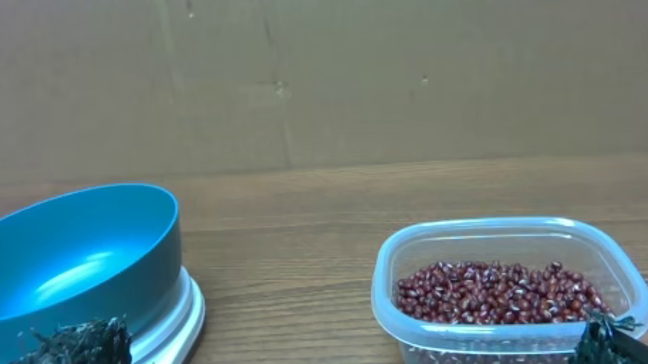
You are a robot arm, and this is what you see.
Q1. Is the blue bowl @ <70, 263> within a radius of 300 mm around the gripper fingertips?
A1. no

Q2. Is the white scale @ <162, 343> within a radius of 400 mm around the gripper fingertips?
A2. yes

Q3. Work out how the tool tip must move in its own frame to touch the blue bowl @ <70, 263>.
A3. 244 mm to the left / 158 mm down / 249 mm forward

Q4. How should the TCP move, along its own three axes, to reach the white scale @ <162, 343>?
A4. 139 mm to the left / 174 mm down / 176 mm forward

